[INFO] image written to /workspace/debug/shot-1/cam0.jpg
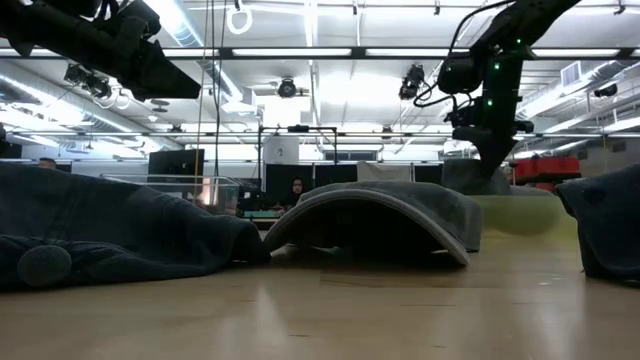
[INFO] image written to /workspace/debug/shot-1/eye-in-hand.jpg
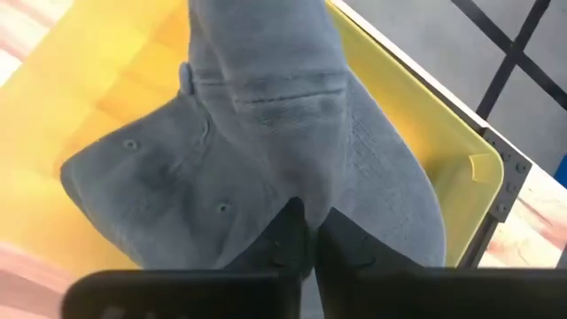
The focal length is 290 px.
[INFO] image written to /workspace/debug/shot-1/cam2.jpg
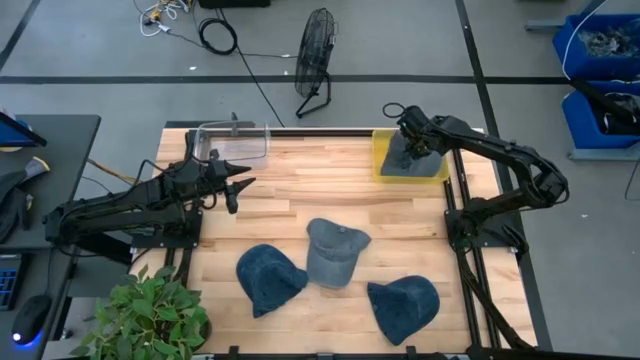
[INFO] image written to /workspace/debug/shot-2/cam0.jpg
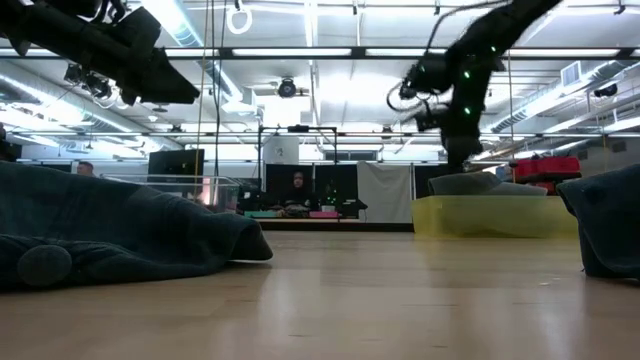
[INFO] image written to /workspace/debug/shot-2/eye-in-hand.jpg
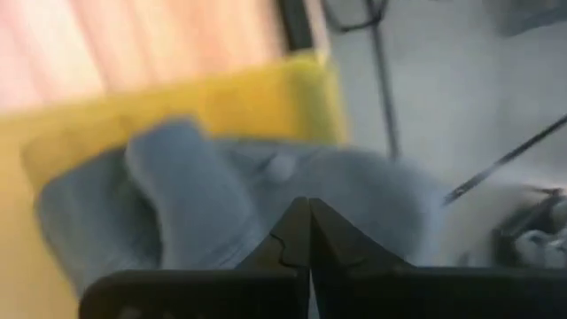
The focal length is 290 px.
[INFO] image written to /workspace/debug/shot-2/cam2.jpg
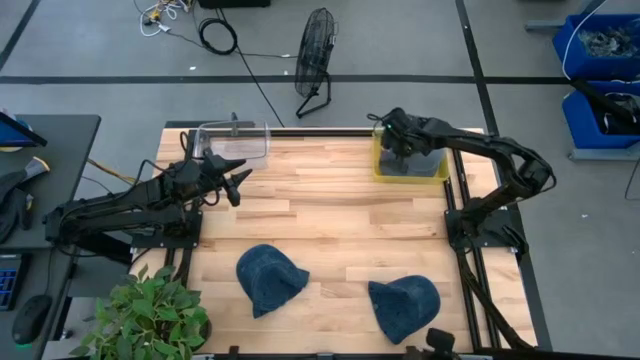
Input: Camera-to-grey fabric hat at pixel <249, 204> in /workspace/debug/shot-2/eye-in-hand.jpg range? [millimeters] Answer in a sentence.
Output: The range from the camera to the grey fabric hat at pixel <249, 204> in /workspace/debug/shot-2/eye-in-hand.jpg is 144 millimetres.
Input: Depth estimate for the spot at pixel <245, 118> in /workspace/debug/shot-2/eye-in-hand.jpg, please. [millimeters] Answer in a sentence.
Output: Measured from the camera, the spot at pixel <245, 118> in /workspace/debug/shot-2/eye-in-hand.jpg is 215 millimetres away.
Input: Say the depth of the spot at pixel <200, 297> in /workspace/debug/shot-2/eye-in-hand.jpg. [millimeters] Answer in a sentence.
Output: The spot at pixel <200, 297> in /workspace/debug/shot-2/eye-in-hand.jpg lies at roughly 35 millimetres from the camera.
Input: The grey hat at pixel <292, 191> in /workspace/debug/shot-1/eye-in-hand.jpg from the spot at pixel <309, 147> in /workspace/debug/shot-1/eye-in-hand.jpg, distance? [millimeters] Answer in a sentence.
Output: The actual distance between the grey hat at pixel <292, 191> in /workspace/debug/shot-1/eye-in-hand.jpg and the spot at pixel <309, 147> in /workspace/debug/shot-1/eye-in-hand.jpg is close to 18 millimetres.
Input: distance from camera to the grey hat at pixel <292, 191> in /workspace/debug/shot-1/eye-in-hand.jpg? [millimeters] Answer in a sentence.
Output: Relative to the camera, the grey hat at pixel <292, 191> in /workspace/debug/shot-1/eye-in-hand.jpg sits at a depth of 112 millimetres.
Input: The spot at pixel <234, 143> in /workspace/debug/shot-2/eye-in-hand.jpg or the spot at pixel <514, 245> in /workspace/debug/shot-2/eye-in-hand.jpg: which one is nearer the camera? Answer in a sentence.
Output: From the camera's viewpoint, the closer of the spot at pixel <234, 143> in /workspace/debug/shot-2/eye-in-hand.jpg and the spot at pixel <514, 245> in /workspace/debug/shot-2/eye-in-hand.jpg is the spot at pixel <234, 143> in /workspace/debug/shot-2/eye-in-hand.jpg.
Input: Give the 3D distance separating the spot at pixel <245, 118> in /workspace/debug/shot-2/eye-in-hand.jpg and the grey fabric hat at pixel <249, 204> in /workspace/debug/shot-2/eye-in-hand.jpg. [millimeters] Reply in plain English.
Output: Straight-line distance, the spot at pixel <245, 118> in /workspace/debug/shot-2/eye-in-hand.jpg to the grey fabric hat at pixel <249, 204> in /workspace/debug/shot-2/eye-in-hand.jpg: 90 millimetres.
